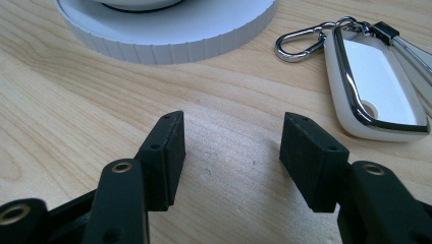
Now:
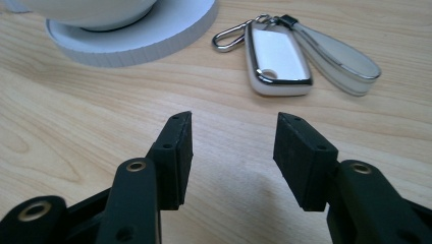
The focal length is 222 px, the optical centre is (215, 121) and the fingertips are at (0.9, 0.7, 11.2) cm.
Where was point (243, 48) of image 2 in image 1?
[317, 60]
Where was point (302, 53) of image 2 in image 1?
[409, 83]
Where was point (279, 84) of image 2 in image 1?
[383, 128]
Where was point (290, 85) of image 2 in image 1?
[397, 131]
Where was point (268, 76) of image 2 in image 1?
[367, 113]
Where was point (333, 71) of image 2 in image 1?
out of view
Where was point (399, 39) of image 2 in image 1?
out of view
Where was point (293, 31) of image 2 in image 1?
[392, 46]
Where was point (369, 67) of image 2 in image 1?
out of view
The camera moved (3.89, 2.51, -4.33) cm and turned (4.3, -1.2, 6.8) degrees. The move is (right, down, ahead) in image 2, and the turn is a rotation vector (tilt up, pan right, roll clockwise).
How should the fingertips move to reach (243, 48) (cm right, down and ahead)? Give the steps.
Match in image 1: (317, 60)
Lens distortion: small
Corrected for the turn = (317, 60) rotated by (-4.3, 1.2, -6.8) degrees = (314, 65)
Shift in x = 314 - 243 = 71 px
Pixels from centre = 314 - 215 = 99 px
Depth = (focal length * move right - pixels from centre * move ahead) / shift = (222 * 3.89 - 99 * (-4.33)) / 71 = (863.58 - (-428.67)) / 71 = 1292.25 / 71 = 18.2 cm
Right of the camera = (x - centre x) * depth / focal length = (243 - 215) * 18.2 / 222 = 2.3 cm
Down from the camera = (y - centre y) * depth / focal length = (48 - 121) * 18.2 / 222 = -6.0 cm
Offset = (right, down, depth) - fingertips = (2.3, -6.0, 18.2) - (0.9, 0.7, 11.2) = (1.4, -6.7, 7.0) cm
Between the fingers? no
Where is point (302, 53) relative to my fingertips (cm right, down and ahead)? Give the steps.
Match in image 1: (409, 83)
Lens distortion: small
Corrected for the turn = (409, 83) rotated by (-4.3, 1.2, -6.8) degrees = (410, 76)
Shift in x = 410 - 302 = 108 px
Pixels from centre = 410 - 215 = 195 px
Depth = (focal length * move right - pixels from centre * move ahead) / shift = (222 * 3.89 - 195 * (-4.33)) / 108 = (863.58 - (-844.35)) / 108 = 1707.93 / 108 = 15.8 cm
Right of the camera = (x - centre x) * depth / focal length = (302 - 215) * 15.8 / 222 = 6.2 cm
Down from the camera = (y - centre y) * depth / focal length = (53 - 121) * 15.8 / 222 = -4.8 cm
Offset = (right, down, depth) - fingertips = (6.2, -4.8, 15.8) - (0.9, 0.7, 11.2) = (5.3, -5.5, 4.6) cm
Between the fingers? no
